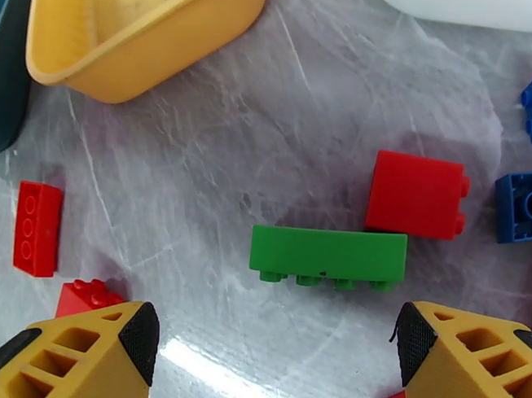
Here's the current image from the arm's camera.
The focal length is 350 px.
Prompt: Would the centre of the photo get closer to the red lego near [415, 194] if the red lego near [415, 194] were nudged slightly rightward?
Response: no

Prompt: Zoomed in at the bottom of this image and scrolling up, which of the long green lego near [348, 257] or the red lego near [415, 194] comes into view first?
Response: the long green lego

